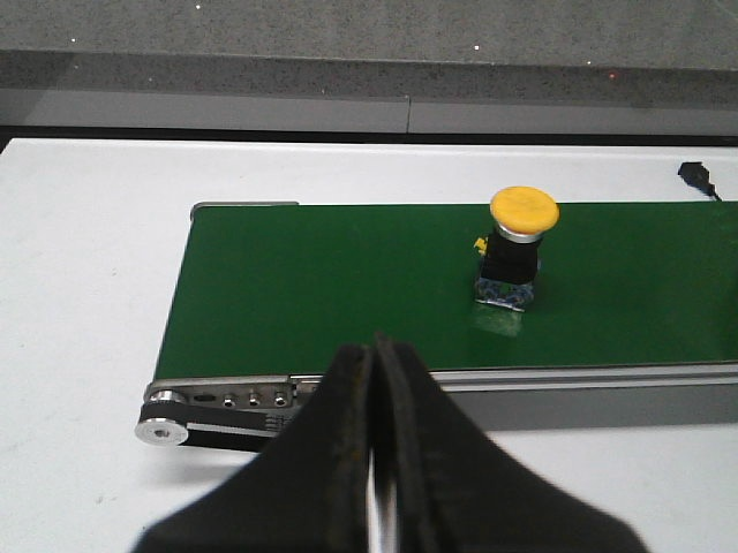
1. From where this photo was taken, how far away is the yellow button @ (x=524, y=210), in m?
0.334
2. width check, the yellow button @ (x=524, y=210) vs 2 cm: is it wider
Yes
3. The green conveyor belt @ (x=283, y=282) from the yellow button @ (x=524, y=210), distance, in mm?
160
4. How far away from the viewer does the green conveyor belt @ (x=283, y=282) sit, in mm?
376
